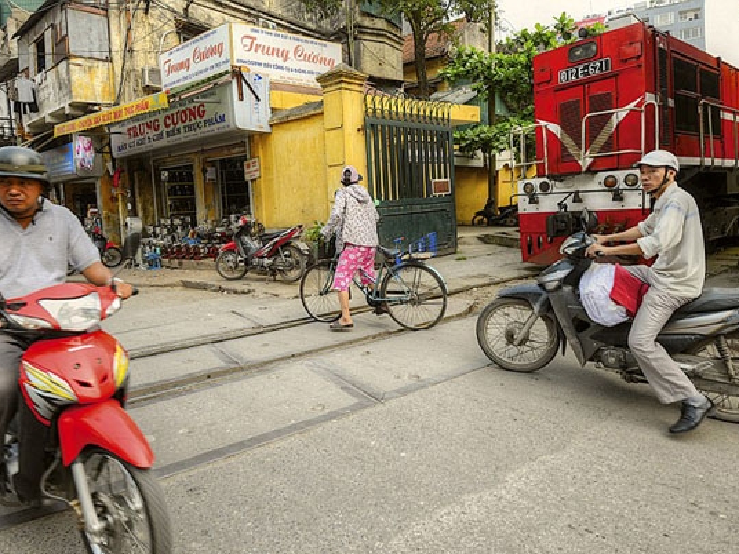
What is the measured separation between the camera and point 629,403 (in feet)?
12.7

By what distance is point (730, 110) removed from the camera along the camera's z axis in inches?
390

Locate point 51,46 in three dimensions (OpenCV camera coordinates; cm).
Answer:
(-947, -688, 1623)

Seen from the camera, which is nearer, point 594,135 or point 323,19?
point 594,135

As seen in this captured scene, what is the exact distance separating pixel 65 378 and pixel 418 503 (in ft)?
5.44

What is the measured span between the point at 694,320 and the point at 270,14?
1722 centimetres

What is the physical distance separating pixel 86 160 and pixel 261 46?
6.04 metres

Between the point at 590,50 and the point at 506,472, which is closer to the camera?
the point at 506,472

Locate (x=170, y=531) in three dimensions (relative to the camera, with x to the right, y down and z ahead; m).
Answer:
(-0.70, 0.89, 1.92)

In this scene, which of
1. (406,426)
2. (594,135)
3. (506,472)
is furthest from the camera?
(594,135)

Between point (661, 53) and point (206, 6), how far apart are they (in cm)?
1293

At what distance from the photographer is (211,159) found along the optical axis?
1340cm

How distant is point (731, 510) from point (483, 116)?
60.2 ft

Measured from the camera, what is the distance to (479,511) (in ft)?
8.45

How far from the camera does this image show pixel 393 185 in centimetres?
1043

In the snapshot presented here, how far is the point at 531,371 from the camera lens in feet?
14.7

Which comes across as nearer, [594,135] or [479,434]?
[479,434]

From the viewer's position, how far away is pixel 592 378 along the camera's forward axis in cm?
436

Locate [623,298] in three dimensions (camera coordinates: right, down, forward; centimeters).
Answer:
(166, 14, 368)

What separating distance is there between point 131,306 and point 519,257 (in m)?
7.11

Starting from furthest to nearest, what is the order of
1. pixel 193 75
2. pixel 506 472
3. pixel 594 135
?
pixel 193 75 > pixel 594 135 > pixel 506 472

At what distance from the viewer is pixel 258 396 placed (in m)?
4.17

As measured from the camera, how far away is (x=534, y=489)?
9.06ft
